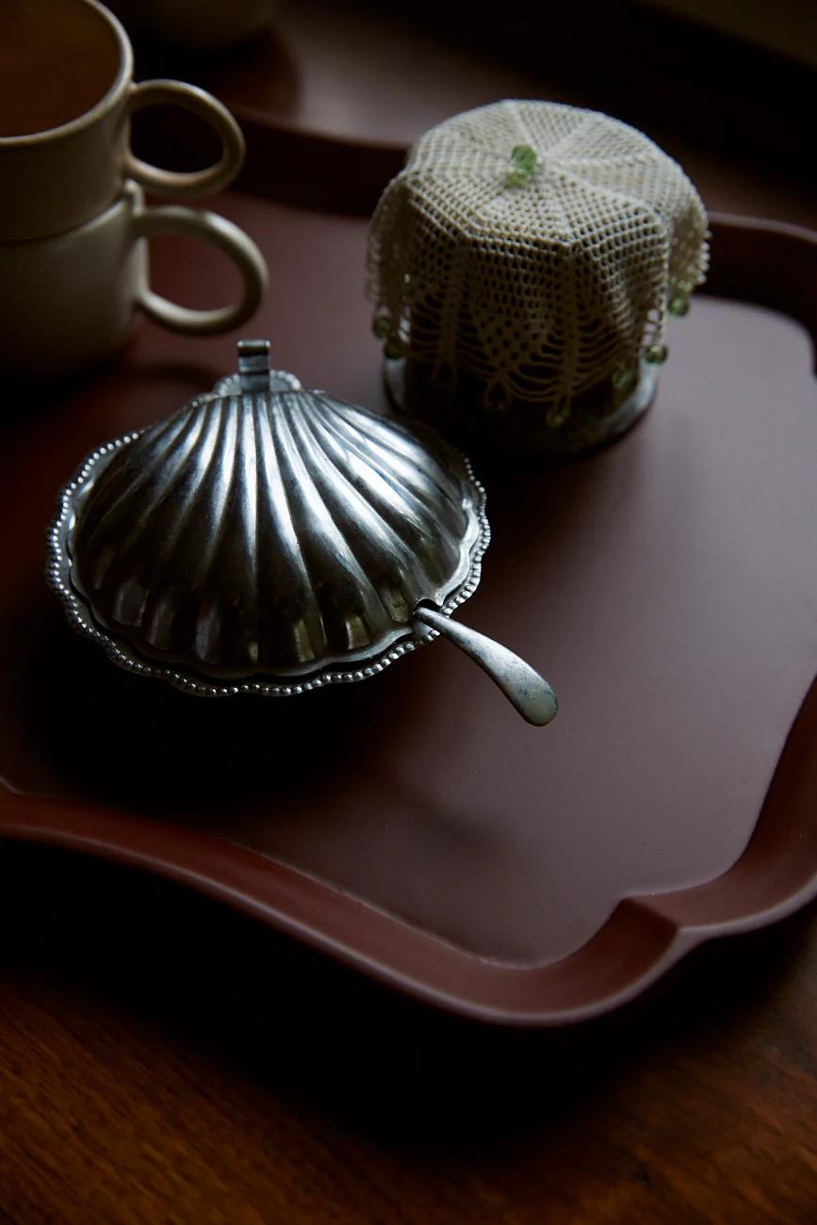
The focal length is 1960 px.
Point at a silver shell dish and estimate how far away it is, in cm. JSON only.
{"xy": [277, 544], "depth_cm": 56.4}
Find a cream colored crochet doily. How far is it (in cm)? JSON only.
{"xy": [534, 252], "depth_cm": 59.4}
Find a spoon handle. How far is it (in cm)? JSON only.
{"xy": [498, 666], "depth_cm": 56.4}
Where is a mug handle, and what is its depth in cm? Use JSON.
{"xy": [224, 244], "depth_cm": 65.5}
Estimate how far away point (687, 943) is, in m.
0.523
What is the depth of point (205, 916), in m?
0.538
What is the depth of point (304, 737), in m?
0.574
